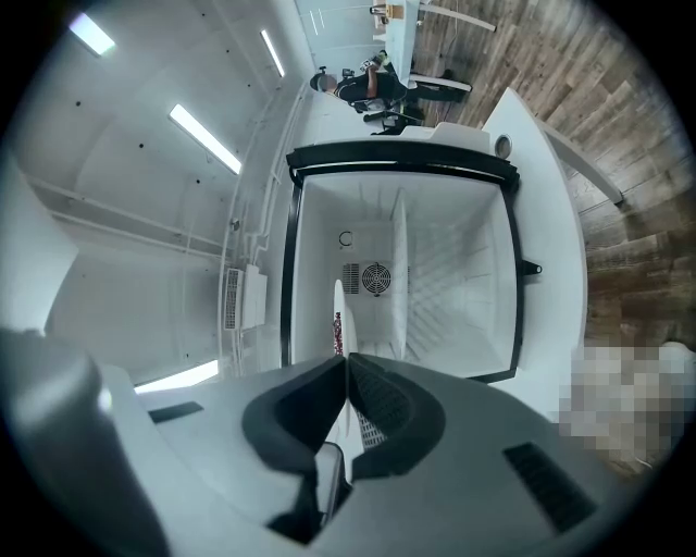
depth at point (315, 249): 35.6 cm
depth gap point (237, 267) vs point (446, 300): 187.3 cm
point (385, 243) depth estimate: 45.7 cm
distance between point (237, 267) and point (385, 243): 260.3 cm
point (474, 225) camera distance: 34.5 cm
point (424, 308) depth (from camera): 42.9 cm
true distance point (424, 308) to point (446, 300): 6.7 cm
